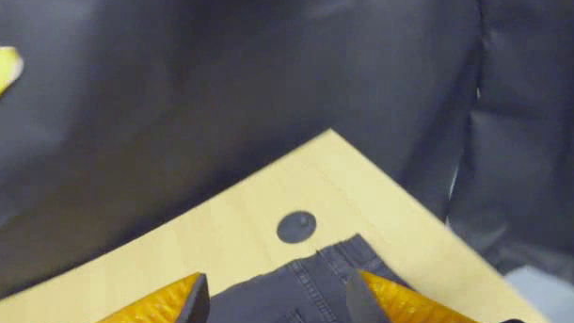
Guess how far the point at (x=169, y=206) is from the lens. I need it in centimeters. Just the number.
49.2
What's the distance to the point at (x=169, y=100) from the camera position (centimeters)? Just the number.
37.9
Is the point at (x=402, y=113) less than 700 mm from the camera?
Yes
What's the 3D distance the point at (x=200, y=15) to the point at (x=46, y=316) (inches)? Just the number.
27.3
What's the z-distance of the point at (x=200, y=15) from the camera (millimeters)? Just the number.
329
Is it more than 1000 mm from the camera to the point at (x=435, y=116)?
No
